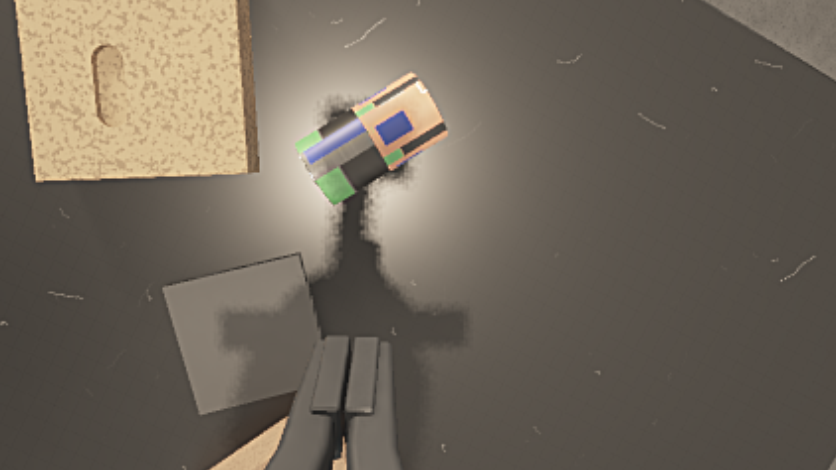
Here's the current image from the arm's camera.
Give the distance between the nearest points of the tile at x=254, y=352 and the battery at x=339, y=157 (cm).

3

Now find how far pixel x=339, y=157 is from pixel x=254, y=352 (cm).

11

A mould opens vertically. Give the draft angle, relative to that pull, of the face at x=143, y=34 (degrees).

90

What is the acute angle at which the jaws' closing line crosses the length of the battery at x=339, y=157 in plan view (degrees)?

33

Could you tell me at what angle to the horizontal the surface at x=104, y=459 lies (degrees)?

0

